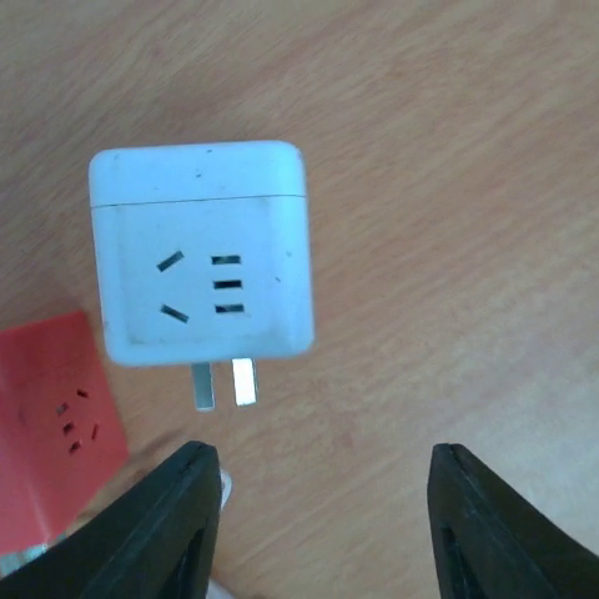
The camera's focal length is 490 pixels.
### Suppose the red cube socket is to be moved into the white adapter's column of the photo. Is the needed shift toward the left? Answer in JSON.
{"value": "no"}

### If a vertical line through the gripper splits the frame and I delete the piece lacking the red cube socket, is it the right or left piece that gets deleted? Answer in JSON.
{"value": "right"}

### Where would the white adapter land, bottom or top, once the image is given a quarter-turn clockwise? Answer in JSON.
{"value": "top"}

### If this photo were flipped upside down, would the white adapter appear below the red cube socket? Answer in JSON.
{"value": "yes"}

